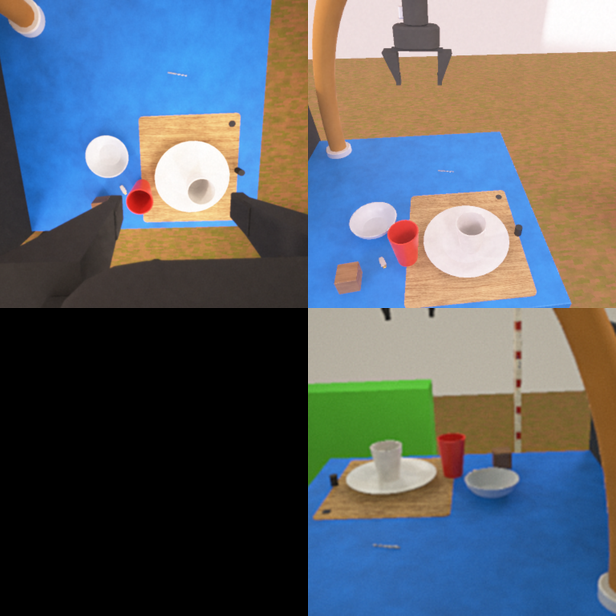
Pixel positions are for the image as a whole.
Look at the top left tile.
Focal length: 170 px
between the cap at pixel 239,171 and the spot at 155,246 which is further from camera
The spot at 155,246.
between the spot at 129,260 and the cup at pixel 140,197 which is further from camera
The spot at 129,260.
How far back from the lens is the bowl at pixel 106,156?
Close to 52.6cm.
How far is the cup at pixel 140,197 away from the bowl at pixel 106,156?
Roughly 16.5cm.
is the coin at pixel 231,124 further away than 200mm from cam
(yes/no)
Yes
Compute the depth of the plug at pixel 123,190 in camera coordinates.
It's roughly 54.6cm from the lens.
